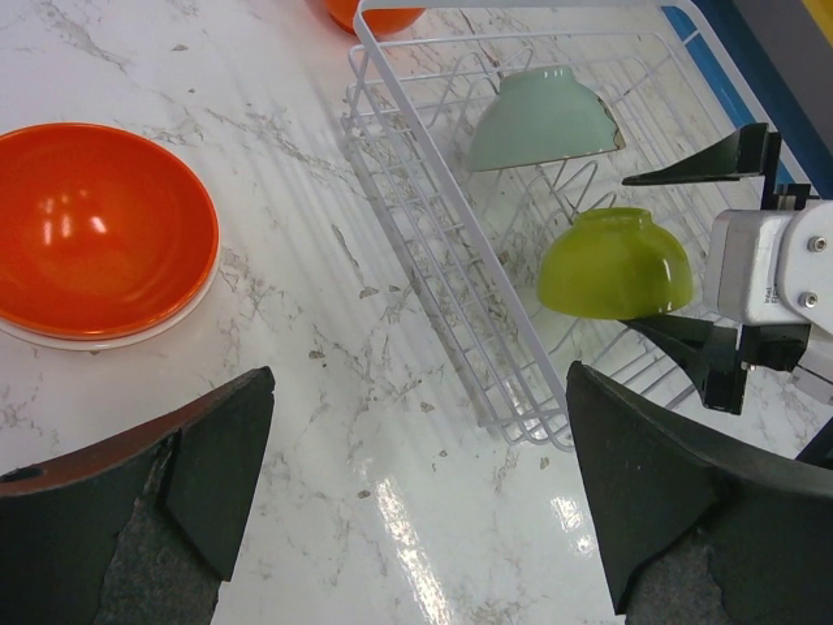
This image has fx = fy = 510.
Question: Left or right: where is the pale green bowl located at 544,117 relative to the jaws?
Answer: With respect to the fingers, the pale green bowl located at 544,117 is located on the right.

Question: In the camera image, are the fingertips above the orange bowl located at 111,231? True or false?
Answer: False.

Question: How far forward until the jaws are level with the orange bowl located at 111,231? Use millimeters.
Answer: Measured along the approach axis, the fingertips are short of the orange bowl located at 111,231 by 137 millimeters.

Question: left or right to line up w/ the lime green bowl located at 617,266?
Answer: To reach the lime green bowl located at 617,266, the hand has to go right.

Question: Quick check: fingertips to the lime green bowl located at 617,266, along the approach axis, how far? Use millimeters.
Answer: The forward distance from the fingertips along the gripper's axis to the lime green bowl located at 617,266 is 155 millimeters.

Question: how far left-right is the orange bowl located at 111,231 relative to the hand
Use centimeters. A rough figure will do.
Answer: Compared with the fingertips, the orange bowl located at 111,231 sits off to the side by 17 centimeters left.

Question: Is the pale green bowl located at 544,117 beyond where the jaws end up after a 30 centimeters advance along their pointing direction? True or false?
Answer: false

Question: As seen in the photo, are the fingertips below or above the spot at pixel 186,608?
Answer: In the photo, the fingertips are above the spot at pixel 186,608.

